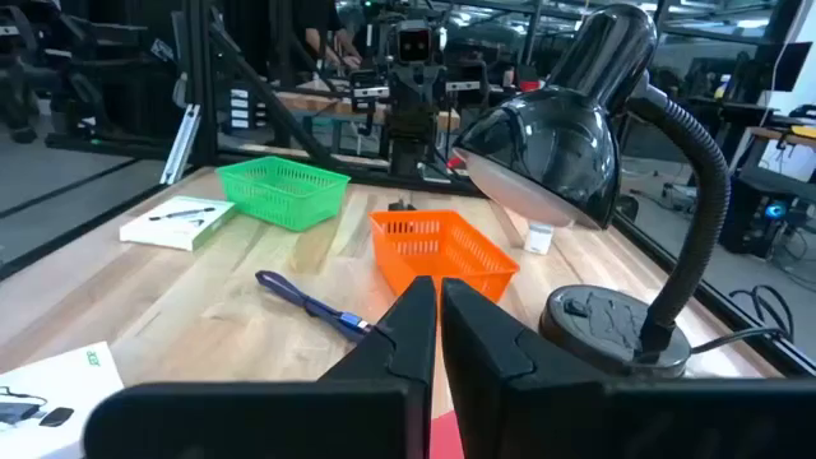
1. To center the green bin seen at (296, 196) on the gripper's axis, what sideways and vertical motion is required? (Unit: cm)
left: 14.5, down: 8.6
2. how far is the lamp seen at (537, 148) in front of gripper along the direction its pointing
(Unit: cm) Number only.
18.3
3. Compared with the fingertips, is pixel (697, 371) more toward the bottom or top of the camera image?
Bottom.
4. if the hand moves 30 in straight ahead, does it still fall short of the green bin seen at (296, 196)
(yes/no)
No.
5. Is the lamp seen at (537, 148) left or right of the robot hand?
right
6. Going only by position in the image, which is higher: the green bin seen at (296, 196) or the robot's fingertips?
The green bin seen at (296, 196).
